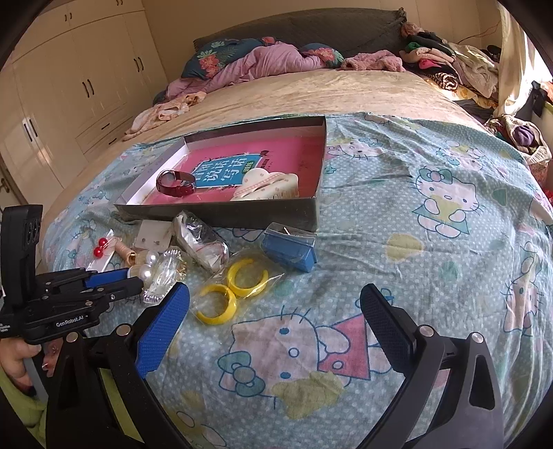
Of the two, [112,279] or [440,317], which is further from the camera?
[112,279]

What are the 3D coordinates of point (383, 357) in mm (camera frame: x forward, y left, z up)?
(110, -73, -89)

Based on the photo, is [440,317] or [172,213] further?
[172,213]

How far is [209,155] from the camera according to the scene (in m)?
0.37

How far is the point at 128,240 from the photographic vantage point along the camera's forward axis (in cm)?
25.5

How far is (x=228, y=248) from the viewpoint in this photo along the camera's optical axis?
0.20m

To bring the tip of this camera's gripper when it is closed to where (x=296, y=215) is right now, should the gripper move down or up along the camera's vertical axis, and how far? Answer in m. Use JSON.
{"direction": "up", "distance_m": 0.046}

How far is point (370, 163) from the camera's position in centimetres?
25.7

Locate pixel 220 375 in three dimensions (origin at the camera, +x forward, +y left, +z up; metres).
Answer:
(0.125, 0.040, -0.110)

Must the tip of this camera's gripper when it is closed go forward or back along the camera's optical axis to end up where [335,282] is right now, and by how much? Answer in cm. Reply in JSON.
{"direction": "forward", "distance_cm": 3.1}

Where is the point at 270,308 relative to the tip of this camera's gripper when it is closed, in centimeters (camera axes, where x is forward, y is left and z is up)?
(3.3, 0.5, -2.9)

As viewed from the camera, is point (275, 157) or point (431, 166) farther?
point (275, 157)

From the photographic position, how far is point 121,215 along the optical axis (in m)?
0.29

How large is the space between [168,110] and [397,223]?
3.963 feet

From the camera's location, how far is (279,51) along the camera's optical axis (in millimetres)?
1083

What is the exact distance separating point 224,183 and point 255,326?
7.91 inches

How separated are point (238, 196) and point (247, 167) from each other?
10.1 cm

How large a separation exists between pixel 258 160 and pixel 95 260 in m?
0.30

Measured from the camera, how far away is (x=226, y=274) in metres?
0.19

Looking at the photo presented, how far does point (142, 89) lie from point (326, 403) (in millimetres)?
3038

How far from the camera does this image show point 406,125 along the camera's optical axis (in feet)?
1.07

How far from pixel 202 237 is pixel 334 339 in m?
0.15

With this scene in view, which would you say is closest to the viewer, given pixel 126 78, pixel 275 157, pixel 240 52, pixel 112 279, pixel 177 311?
pixel 177 311

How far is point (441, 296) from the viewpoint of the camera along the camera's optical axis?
0.12 meters

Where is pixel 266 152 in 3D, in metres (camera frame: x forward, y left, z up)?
(0.327, 0.013, 0.120)

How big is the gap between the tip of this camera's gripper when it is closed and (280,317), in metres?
0.04

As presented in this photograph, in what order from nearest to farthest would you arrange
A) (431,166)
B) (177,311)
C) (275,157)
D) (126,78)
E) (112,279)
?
(177,311), (112,279), (431,166), (275,157), (126,78)
